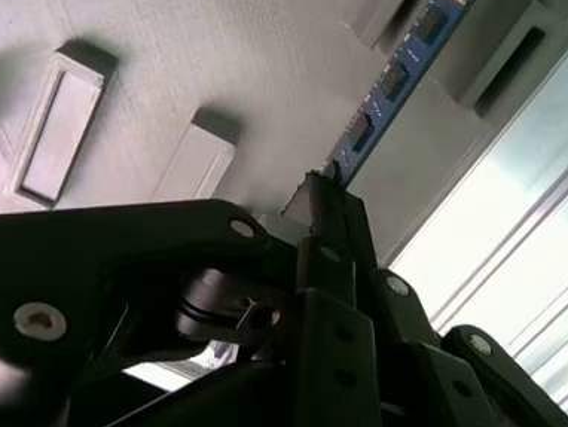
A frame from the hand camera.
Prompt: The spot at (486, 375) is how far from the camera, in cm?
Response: Roughly 11.2 centimetres.

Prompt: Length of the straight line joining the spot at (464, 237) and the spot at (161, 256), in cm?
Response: 16.6 centimetres

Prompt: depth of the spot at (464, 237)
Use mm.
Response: Estimated at 235 millimetres.

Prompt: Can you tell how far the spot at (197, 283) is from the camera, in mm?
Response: 107 millimetres, roughly.

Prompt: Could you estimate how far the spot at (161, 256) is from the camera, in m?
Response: It's about 0.098 metres away.

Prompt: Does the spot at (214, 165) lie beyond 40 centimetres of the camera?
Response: No

